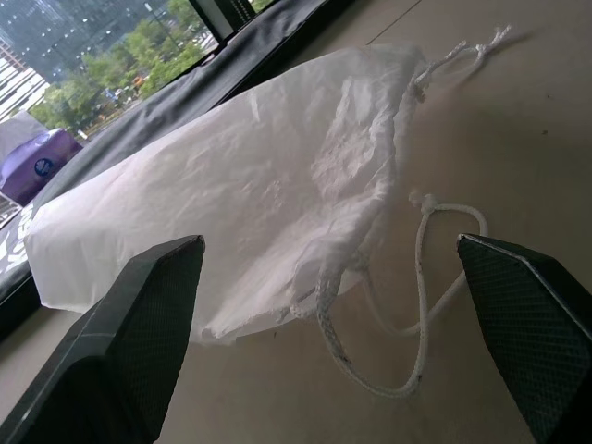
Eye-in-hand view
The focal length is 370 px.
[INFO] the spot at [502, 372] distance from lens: 7.9 cm
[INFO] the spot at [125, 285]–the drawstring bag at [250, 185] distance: 9.3 cm
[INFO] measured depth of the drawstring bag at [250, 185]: 15.7 cm
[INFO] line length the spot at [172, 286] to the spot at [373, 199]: 6.3 cm
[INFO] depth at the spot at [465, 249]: 9.8 cm
